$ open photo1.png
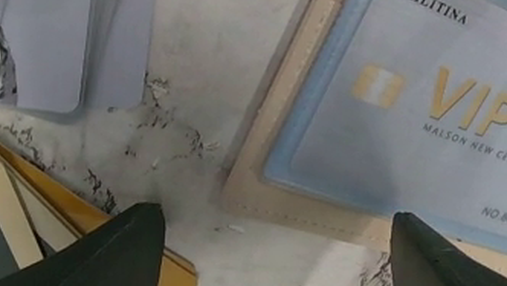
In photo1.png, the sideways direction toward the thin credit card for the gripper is right.
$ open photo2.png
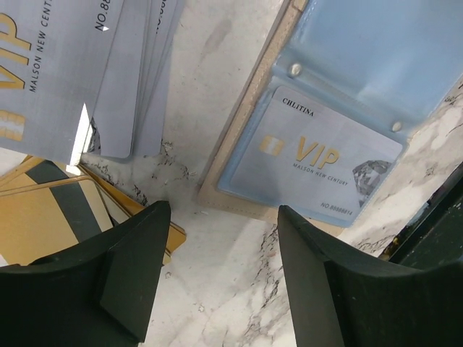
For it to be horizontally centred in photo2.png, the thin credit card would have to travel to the left.
